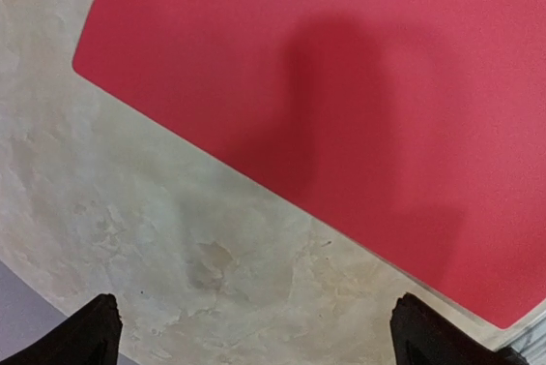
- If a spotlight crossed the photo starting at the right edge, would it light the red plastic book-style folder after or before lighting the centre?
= before
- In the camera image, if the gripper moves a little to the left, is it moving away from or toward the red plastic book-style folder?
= away from
